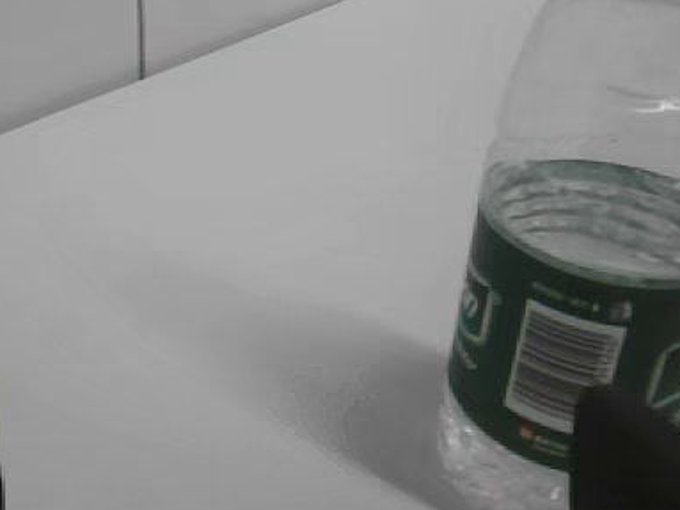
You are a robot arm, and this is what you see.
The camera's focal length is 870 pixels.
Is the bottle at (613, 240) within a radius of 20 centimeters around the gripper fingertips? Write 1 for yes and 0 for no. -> 1
